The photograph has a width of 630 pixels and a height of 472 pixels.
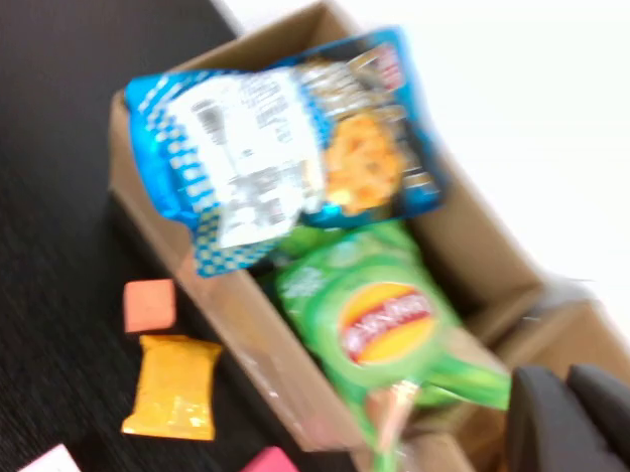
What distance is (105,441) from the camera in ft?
1.734

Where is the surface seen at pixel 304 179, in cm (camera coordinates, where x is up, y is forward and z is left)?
(4.4, 47.2, 0.8)

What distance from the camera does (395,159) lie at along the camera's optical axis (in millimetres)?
532

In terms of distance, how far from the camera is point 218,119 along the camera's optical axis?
435 millimetres

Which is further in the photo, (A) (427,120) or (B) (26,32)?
(B) (26,32)

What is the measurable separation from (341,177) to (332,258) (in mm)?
66

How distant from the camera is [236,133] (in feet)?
1.440

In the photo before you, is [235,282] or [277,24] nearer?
[235,282]

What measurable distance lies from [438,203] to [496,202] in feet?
0.169

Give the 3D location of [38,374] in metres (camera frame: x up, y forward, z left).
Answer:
(-0.120, 0.530, 0.238)

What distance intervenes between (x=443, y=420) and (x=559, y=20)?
291 mm

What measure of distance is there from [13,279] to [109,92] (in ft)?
0.723

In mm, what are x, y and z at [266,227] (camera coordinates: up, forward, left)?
(6, 460, 36)

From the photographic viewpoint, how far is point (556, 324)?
548 mm

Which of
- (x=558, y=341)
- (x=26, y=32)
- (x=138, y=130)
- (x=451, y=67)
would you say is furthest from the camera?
(x=26, y=32)

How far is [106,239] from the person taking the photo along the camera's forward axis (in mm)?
594

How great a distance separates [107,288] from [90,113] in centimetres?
18.7

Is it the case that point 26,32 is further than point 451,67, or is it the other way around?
point 26,32

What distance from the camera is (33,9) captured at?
65.0cm

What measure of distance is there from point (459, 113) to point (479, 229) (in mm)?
109

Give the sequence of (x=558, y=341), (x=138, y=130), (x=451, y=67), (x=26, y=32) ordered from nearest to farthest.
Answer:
1. (x=138, y=130)
2. (x=451, y=67)
3. (x=558, y=341)
4. (x=26, y=32)

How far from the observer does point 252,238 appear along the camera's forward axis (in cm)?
45.7

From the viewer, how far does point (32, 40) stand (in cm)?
63.7
